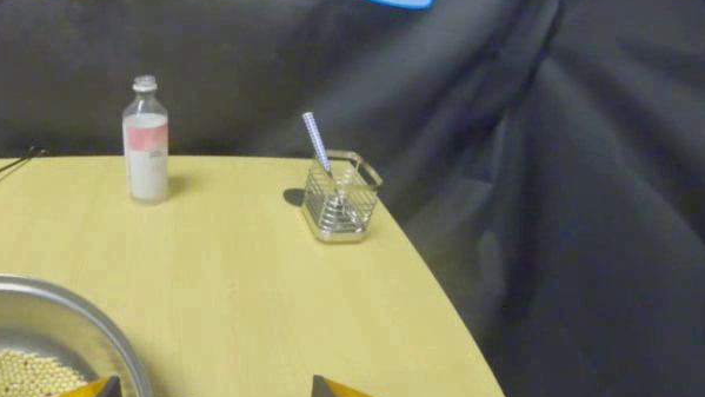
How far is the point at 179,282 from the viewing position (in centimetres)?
35.9

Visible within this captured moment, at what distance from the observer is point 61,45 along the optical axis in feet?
1.45

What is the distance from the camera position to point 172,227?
0.44m

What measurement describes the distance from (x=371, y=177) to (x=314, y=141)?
9.4 centimetres

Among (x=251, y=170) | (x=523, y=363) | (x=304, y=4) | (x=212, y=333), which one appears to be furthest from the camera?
(x=523, y=363)

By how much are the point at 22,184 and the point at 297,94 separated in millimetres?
496

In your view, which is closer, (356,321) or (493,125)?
(356,321)

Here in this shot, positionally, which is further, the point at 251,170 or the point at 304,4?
the point at 251,170

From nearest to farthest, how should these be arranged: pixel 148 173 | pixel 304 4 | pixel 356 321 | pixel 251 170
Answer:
1. pixel 356 321
2. pixel 148 173
3. pixel 304 4
4. pixel 251 170

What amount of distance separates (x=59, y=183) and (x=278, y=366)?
1.547 ft

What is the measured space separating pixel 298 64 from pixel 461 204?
492mm

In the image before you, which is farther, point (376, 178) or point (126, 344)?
point (376, 178)

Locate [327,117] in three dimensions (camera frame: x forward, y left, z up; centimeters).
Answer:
(66.9, 3.8, 16.3)

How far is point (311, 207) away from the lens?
502 mm

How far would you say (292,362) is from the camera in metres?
0.31

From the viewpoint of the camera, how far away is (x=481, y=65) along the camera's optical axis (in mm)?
666

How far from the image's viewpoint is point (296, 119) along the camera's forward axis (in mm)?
658

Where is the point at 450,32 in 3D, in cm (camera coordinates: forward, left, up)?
(61.5, -20.0, 33.0)

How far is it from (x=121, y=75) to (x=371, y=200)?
45.6 cm

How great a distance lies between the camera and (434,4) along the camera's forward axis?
1.897 feet

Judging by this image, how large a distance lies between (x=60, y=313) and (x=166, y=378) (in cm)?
10.9

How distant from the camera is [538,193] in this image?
2.372 ft

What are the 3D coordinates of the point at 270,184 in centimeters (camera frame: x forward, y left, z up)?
(59.5, 13.0, 2.6)
